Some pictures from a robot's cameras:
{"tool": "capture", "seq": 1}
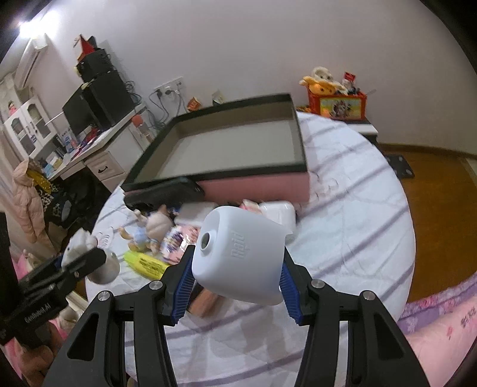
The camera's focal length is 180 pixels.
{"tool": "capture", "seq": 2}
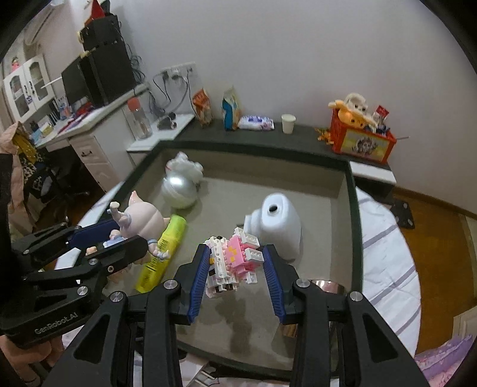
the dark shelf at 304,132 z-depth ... 35.0 inches
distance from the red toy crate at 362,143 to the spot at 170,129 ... 40.2 inches
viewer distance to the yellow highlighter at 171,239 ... 7.7 inches
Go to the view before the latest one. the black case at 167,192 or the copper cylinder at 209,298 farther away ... The black case
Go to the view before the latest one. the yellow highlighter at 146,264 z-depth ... 7.9 inches
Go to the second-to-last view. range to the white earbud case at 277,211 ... 7.3 inches
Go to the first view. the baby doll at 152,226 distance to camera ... 8.5 inches
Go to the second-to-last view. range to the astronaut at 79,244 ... 4.8 inches
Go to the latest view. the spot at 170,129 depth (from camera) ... 37.5 inches
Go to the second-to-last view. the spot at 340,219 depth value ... 7.1 inches
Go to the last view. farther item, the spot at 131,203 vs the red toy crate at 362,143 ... The red toy crate at 362,143
